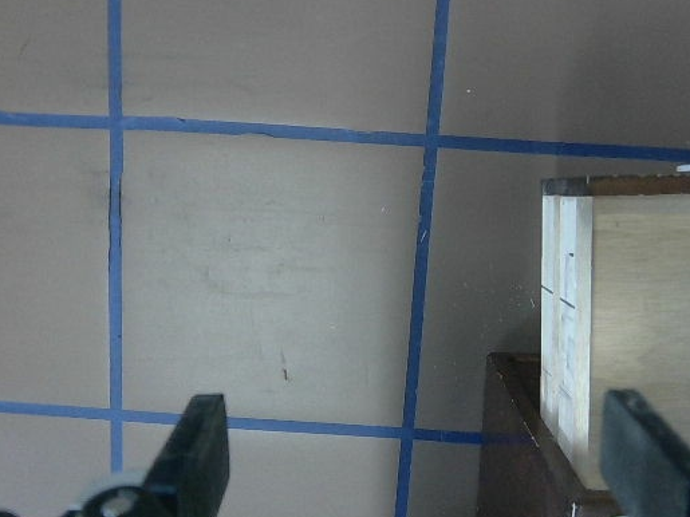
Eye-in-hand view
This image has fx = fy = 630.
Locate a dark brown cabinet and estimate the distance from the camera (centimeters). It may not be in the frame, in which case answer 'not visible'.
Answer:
(520, 464), 38.3 cm
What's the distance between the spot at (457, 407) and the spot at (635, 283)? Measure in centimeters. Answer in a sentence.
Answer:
The distance from the spot at (457, 407) to the spot at (635, 283) is 19.5 cm.
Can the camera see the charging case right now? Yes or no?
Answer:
no
